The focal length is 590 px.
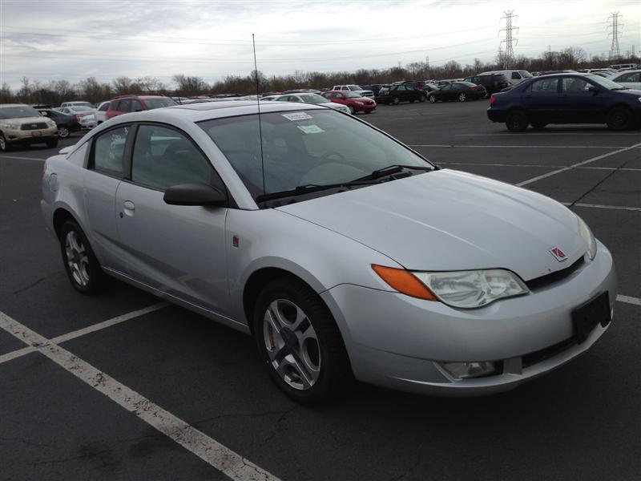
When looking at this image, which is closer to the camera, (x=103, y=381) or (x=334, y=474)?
(x=334, y=474)

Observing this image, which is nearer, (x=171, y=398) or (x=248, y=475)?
(x=248, y=475)

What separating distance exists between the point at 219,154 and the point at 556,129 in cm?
1553

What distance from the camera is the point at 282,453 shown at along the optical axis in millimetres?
2801

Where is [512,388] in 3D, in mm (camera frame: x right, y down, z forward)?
(858, 661, 2656)

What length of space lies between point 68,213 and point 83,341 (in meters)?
1.33

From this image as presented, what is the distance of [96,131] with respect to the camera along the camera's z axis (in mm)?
4910

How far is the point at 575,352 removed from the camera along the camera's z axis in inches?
111

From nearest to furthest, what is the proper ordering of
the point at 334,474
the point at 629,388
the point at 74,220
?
the point at 334,474
the point at 629,388
the point at 74,220

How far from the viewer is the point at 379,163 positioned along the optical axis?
13.1 ft

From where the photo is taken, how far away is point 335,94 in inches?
1479

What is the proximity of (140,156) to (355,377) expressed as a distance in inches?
92.9

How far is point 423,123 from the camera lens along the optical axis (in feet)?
81.7

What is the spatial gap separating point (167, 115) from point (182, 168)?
444 millimetres

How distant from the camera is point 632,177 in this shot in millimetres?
9078

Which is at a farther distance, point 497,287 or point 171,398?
point 171,398

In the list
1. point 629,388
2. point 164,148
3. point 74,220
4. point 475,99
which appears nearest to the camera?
point 629,388

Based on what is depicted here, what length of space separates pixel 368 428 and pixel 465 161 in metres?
9.75

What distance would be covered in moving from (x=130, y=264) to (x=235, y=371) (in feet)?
4.01

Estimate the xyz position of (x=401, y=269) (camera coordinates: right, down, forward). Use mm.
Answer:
(365, 131, 2666)

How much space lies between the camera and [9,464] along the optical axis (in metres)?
2.83

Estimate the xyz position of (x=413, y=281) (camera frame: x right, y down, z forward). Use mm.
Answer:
(411, 183, 2635)

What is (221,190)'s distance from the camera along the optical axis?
3.46m
